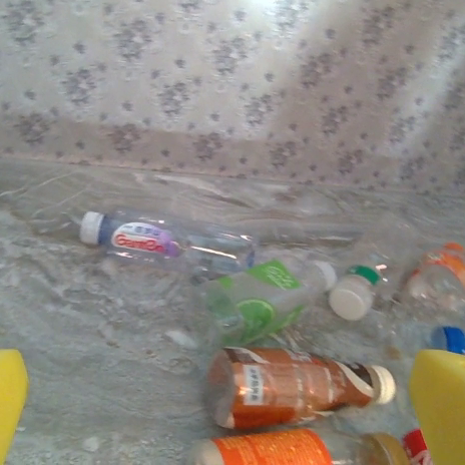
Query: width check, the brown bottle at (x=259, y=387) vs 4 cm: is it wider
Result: yes
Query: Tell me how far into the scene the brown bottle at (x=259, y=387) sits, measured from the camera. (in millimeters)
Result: That's 280 mm.
